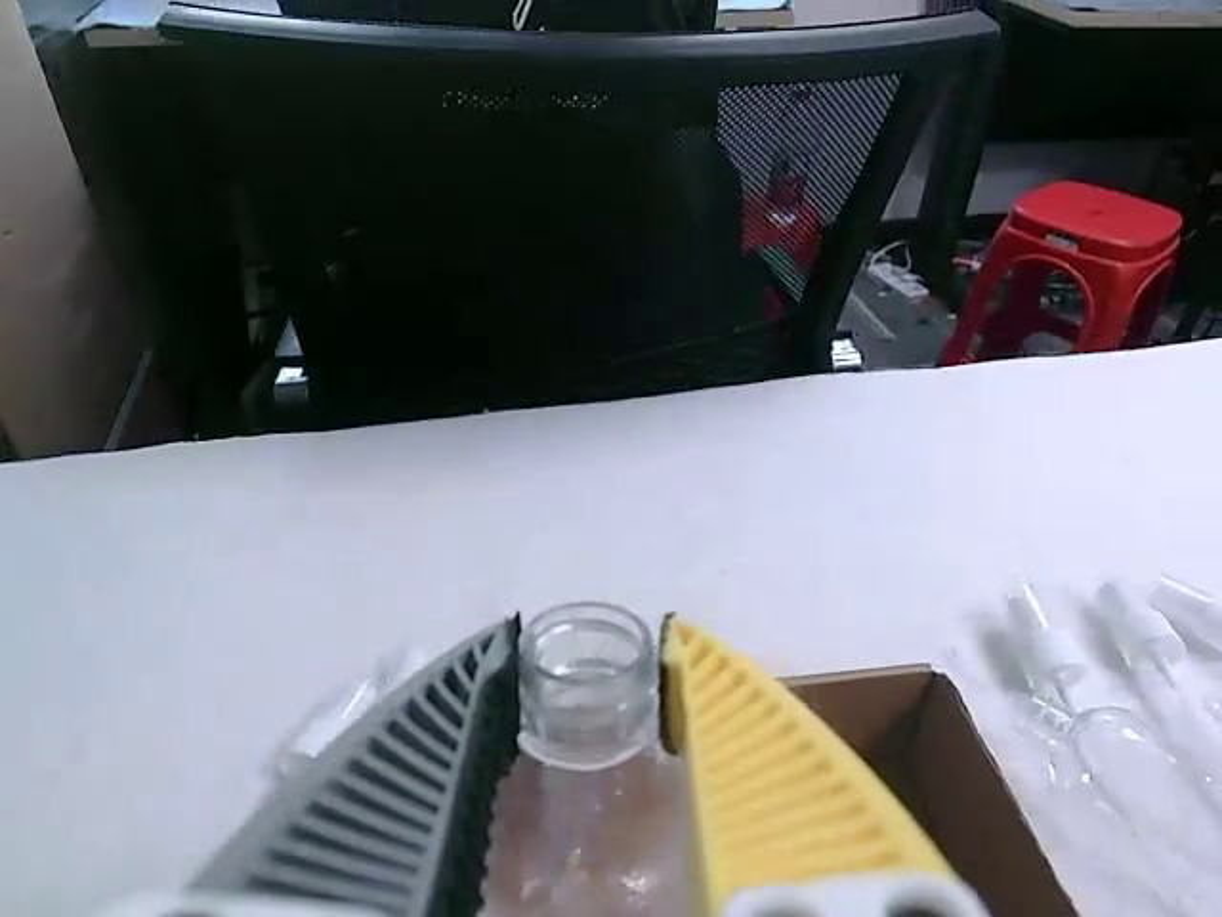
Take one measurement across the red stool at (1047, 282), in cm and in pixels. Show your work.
Real span: about 33.1 cm
Opposite edges: (984, 256), (1149, 325)
Apparent span = sqrt((1149 - 984)^2 + (325 - 256)^2) = 179 px
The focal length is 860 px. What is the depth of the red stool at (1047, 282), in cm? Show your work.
Depth = focal length * real span / apparent span = 860 * 33.1 / 179 = 159.0 cm
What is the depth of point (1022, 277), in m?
1.653
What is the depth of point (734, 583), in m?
0.416
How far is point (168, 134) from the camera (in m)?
1.472
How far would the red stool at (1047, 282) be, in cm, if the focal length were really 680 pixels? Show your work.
Depth = focal length * real span / apparent span = 680 * 33.1 / 179 = 125.7 cm
